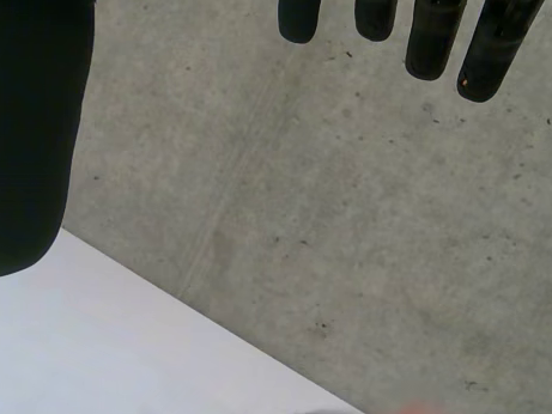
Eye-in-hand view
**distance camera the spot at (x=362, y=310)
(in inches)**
Estimated at 25.0 inches.

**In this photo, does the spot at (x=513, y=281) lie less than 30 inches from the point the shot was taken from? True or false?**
true

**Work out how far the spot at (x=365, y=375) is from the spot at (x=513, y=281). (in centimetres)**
I'd say 22.6 centimetres.

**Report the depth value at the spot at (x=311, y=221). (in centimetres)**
Estimated at 65.1 centimetres.

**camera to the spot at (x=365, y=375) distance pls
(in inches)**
It's roughly 25.0 inches from the lens.

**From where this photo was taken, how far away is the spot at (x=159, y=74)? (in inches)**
Looks like 28.0 inches.

